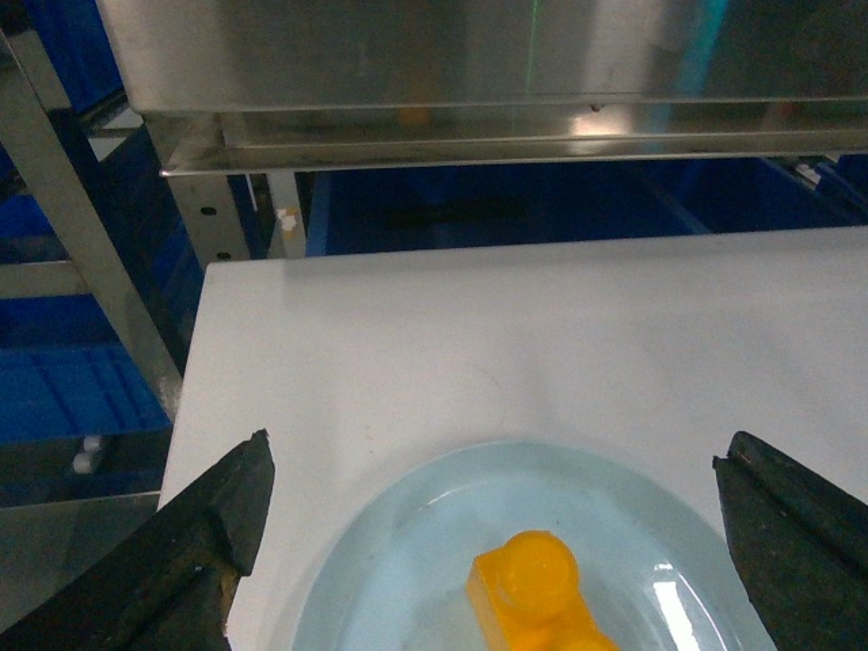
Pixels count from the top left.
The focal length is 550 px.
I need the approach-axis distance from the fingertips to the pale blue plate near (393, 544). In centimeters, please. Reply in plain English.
Projected onto the approach axis, the distance from the fingertips to the pale blue plate near (393, 544) comes to 7.7 centimeters.
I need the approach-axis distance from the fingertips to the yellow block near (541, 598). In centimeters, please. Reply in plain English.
Projected onto the approach axis, the distance from the fingertips to the yellow block near (541, 598) comes to 2.7 centimeters.
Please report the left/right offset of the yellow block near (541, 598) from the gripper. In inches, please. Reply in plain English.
The left/right gap between the gripper fingers and the yellow block near (541, 598) measures 0.8 inches to the right.
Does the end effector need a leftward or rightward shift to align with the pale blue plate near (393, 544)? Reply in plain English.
For alignment with the pale blue plate near (393, 544), the direction of travel is left.
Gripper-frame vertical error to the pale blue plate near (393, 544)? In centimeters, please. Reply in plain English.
For the arm to point straight at the pale blue plate near (393, 544), its up/down shift in the gripper's frame is 11.7 centimeters down.
